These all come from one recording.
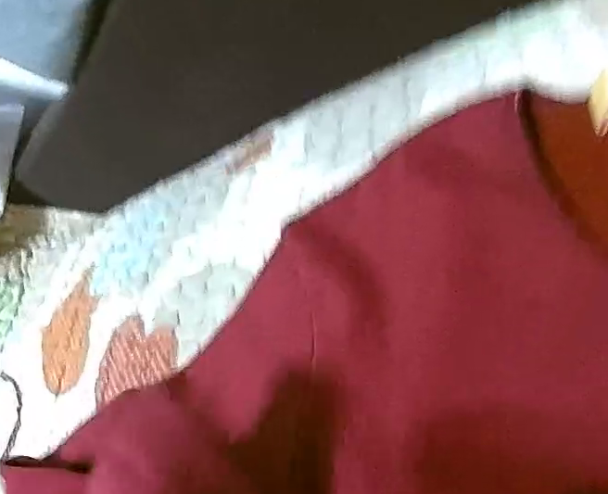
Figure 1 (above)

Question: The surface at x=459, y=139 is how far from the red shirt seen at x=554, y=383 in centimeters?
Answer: 10.3

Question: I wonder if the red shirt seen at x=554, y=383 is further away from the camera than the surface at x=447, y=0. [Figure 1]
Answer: nope

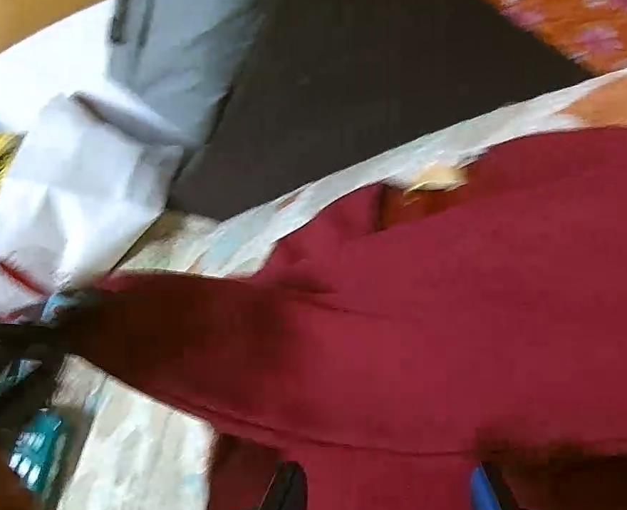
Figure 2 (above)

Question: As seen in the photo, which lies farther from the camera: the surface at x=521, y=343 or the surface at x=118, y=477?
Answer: surface at x=118, y=477

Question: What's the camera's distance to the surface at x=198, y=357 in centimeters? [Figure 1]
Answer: 26.9

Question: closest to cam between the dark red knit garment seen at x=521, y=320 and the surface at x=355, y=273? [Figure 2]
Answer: dark red knit garment seen at x=521, y=320

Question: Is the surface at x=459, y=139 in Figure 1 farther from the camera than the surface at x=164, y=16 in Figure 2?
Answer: nope

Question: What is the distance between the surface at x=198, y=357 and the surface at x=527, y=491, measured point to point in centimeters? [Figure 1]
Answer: 17.4

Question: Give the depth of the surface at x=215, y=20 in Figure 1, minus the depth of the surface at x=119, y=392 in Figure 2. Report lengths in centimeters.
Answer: -22.0

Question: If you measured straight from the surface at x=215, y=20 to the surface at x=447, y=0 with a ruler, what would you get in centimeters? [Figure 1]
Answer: 14.8

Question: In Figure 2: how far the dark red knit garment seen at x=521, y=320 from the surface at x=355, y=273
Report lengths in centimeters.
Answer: 12.6

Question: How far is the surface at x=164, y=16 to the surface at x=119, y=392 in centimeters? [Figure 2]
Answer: 51.9

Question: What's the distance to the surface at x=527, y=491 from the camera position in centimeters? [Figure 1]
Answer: 13.8

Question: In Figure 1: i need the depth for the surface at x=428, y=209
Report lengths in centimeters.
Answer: 21.2

